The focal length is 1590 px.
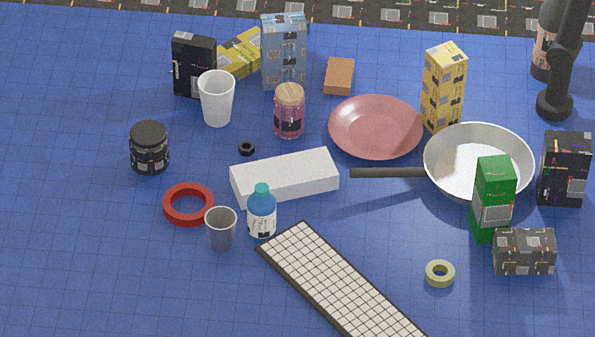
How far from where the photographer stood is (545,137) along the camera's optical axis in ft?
10.829

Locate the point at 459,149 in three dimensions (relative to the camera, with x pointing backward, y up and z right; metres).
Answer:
(-3.491, 0.041, 0.355)

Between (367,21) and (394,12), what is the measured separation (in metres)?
0.103

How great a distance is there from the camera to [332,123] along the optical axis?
3.518 metres

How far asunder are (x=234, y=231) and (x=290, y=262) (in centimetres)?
13.0

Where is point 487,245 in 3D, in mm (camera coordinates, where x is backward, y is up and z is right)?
(-3302, -160, 396)

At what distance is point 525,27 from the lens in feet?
17.222

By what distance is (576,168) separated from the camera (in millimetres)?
3295

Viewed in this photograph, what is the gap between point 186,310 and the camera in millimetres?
3164

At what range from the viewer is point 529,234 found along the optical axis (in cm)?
322.8

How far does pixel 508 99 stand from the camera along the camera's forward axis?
3.614 meters

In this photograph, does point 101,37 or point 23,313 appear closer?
point 23,313

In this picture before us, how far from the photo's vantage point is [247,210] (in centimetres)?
325.6

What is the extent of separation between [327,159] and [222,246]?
0.319 meters

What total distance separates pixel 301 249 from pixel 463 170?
42.9cm

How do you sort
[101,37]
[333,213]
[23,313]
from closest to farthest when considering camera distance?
[23,313] < [333,213] < [101,37]

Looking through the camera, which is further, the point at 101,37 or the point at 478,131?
the point at 101,37
